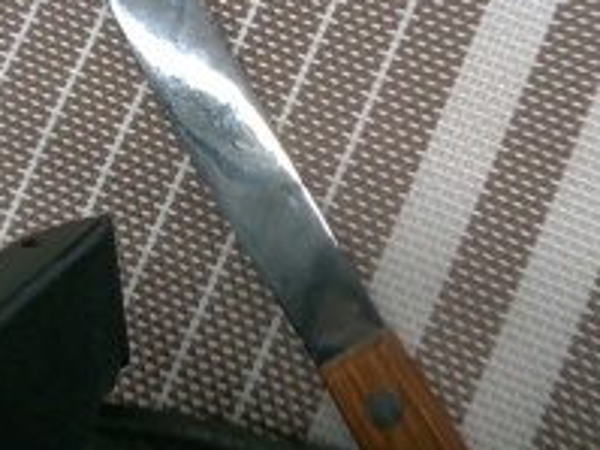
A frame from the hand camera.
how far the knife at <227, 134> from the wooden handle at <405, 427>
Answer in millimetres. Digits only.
56
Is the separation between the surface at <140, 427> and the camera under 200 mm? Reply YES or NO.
YES
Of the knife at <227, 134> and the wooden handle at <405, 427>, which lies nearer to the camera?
wooden handle
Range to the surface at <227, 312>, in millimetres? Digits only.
114
